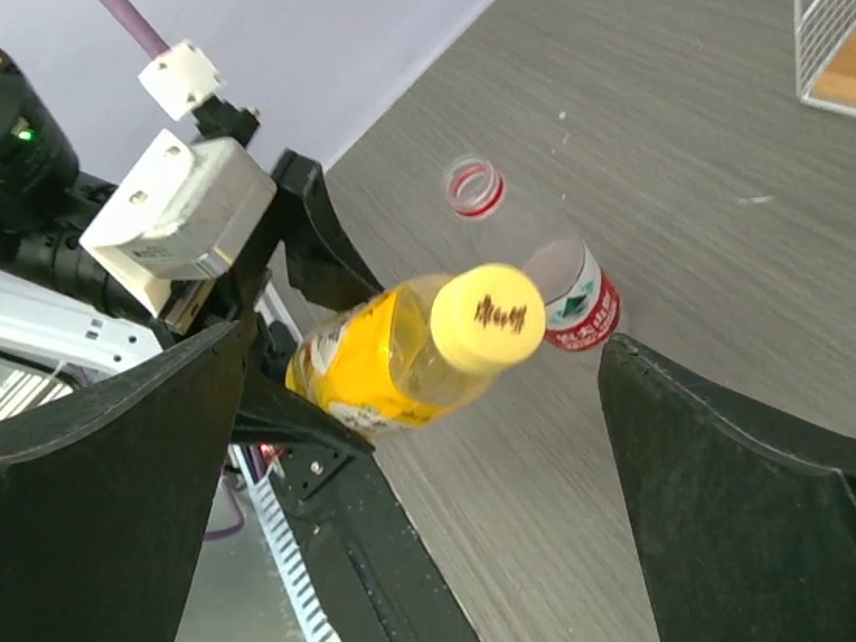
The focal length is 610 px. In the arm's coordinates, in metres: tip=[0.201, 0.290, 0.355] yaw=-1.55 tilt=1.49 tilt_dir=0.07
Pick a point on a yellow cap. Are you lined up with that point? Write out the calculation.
Yellow cap: pixel (487, 314)
Going straight down, the gripper lands at: (469, 383)
Offset right in the image: about 0.010 m
Offset up in the image: about 0.016 m
Image right, in the arm's axes = (cos(yaw), sin(yaw)) = (cos(-1.55), sin(-1.55)) = (0.021, -1.000)
Image up, in the arm's axes = (-sin(yaw), cos(yaw)) = (1.000, 0.021)
Move = offset right * image right + offset up * image up = 0.010 * (0.021, -1.000) + 0.016 * (1.000, 0.021) = (0.016, -0.010) m
Target = tip + move = (0.201, 0.290) + (0.016, -0.010) = (0.217, 0.280) m
Length of the move = sqrt(0.016^2 + (-0.010)^2) = 0.019 m
Lined up (within 0.02 m)? 0.019 < 0.02, so yes
